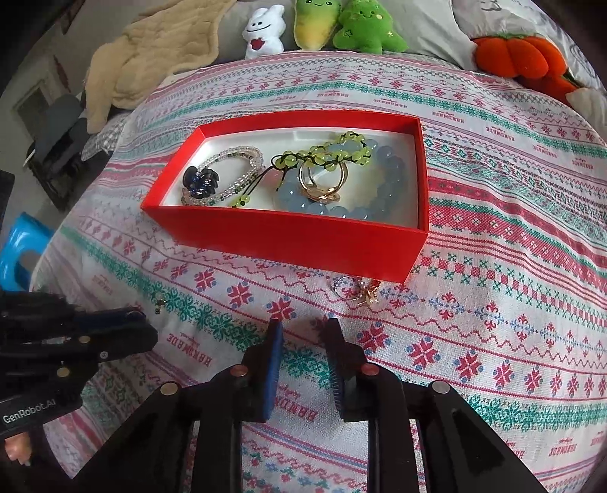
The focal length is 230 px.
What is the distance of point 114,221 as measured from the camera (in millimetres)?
202

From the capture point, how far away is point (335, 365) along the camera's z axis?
83 millimetres

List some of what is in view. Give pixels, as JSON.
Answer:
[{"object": "little ring", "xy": [354, 292]}, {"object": "gold ring", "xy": [323, 182]}]

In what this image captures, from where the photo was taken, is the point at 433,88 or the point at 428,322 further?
the point at 433,88

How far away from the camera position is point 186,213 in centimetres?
12.4

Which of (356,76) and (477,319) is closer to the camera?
(477,319)

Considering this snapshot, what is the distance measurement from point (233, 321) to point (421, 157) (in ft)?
0.47

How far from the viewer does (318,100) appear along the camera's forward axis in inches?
9.18

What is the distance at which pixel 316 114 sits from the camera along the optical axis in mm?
137

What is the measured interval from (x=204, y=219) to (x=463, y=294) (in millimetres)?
159

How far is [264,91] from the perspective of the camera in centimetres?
28.3

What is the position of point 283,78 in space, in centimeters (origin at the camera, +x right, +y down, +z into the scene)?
(-3.4, -29.5, 27.8)

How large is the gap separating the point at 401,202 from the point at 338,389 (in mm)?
91

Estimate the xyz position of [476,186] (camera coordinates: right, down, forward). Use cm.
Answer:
(13.7, -6.4, 14.3)

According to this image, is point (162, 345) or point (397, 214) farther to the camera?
point (162, 345)

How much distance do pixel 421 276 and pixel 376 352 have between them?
0.05 meters

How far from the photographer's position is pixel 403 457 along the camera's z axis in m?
0.04

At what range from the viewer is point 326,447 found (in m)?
0.09
